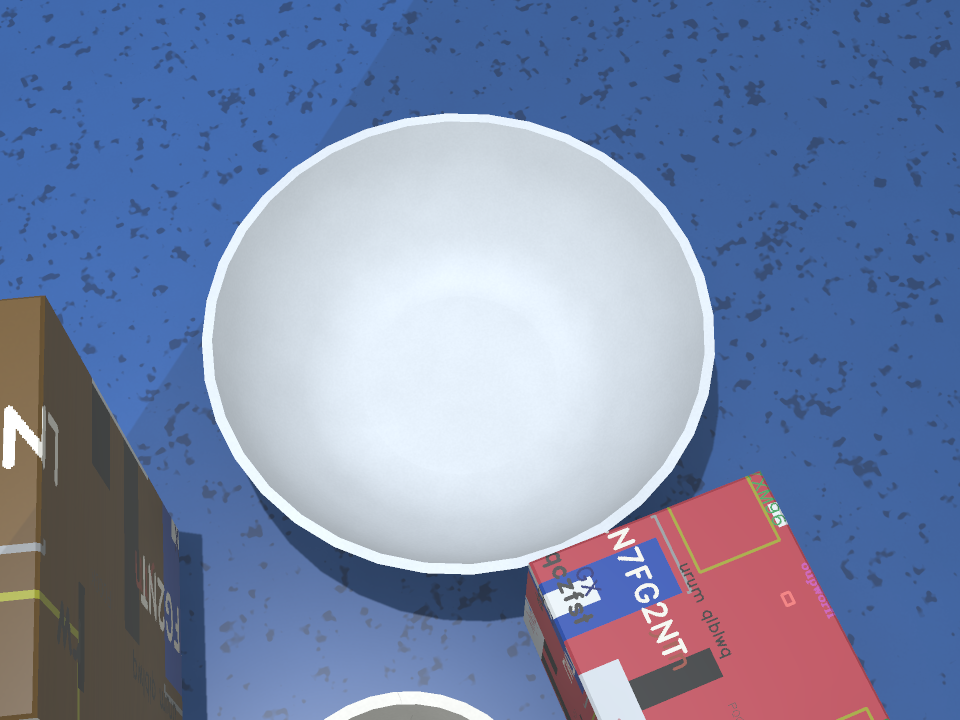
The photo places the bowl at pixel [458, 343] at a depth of 48.7 centimeters.
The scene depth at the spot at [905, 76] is 53.6 centimeters.
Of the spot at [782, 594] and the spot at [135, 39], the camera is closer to the spot at [782, 594].
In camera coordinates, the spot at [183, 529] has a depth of 46.5 centimeters.
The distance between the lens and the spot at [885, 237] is 50.8 centimeters.
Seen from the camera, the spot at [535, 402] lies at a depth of 47.9 centimeters.
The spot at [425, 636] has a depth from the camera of 45.1 centimeters.
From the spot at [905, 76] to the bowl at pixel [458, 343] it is 19.1 centimeters.
